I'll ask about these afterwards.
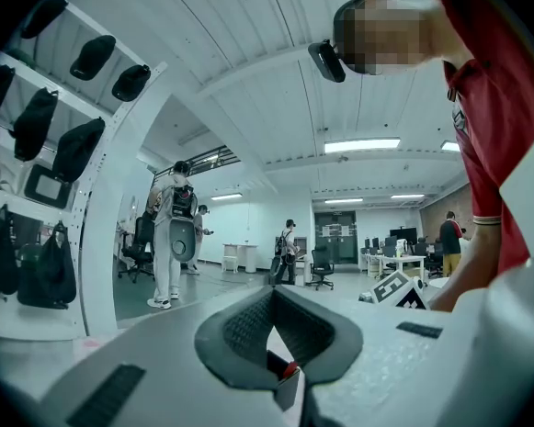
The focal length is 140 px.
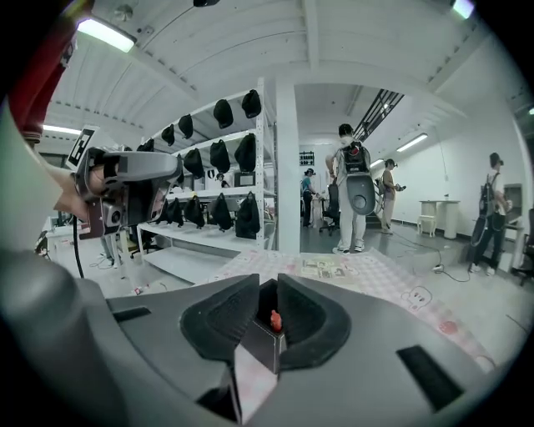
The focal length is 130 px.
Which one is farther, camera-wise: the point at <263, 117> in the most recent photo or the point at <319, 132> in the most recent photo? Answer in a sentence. In terms of distance to the camera, between the point at <263, 117> in the most recent photo and the point at <319, 132> in the most recent photo the larger belongs to the point at <319, 132> in the most recent photo.
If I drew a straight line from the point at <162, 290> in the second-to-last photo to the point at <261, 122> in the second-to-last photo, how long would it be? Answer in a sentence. The vector from the point at <162, 290> in the second-to-last photo to the point at <261, 122> in the second-to-last photo has a length of 2.71 meters.
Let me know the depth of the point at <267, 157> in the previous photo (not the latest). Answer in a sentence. In camera coordinates, the point at <267, 157> in the previous photo (not the latest) has a depth of 3.00 meters.
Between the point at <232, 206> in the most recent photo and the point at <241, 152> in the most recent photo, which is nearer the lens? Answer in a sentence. Looking at the point at <241, 152> in the most recent photo and the point at <232, 206> in the most recent photo, what sits nearer the lens is the point at <241, 152> in the most recent photo.
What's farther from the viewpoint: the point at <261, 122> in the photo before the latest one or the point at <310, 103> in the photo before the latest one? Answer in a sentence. Seen from the camera, of the point at <261, 122> in the photo before the latest one and the point at <310, 103> in the photo before the latest one the further one is the point at <261, 122> in the photo before the latest one.
